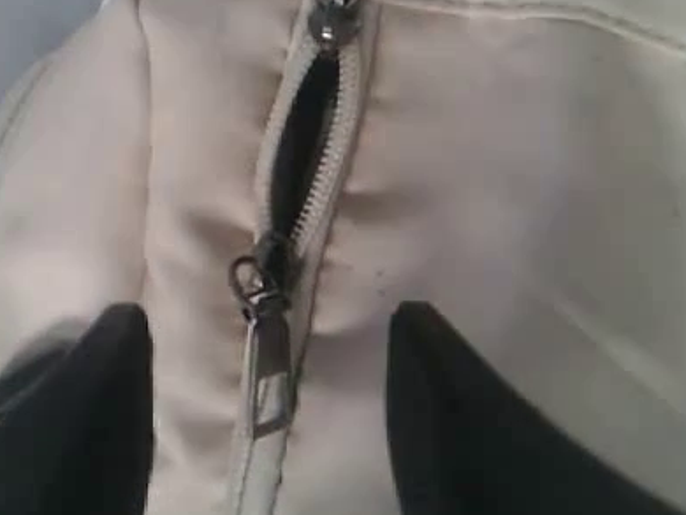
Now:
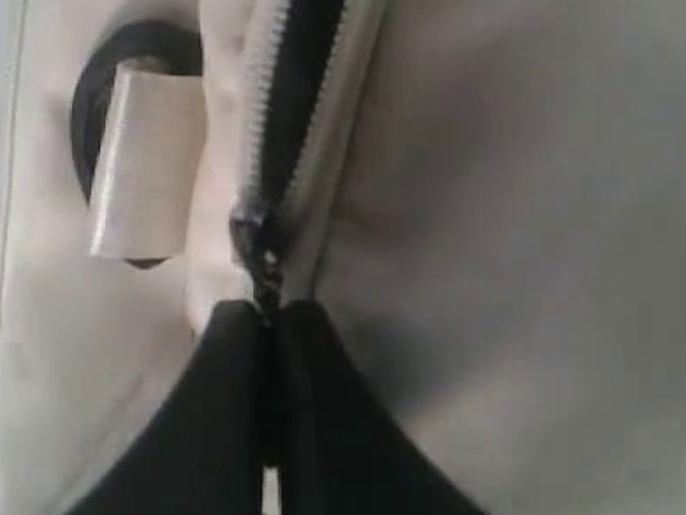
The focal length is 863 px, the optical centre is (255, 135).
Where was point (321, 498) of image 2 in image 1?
on the gripper
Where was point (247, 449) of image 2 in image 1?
on the gripper
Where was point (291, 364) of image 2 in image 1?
on the gripper
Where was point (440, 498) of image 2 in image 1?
on the gripper
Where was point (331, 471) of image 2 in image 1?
on the gripper
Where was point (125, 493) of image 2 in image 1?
on the gripper
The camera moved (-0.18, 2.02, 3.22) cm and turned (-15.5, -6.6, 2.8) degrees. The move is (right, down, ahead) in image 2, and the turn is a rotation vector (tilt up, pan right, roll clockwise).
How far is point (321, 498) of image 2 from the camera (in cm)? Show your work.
Match in image 1: it moves with the camera, so can't triangulate
Estimated depth ≈ 7.2 cm
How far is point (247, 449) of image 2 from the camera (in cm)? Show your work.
Match in image 1: it moves with the camera, so can't triangulate
Estimated depth ≈ 8.4 cm
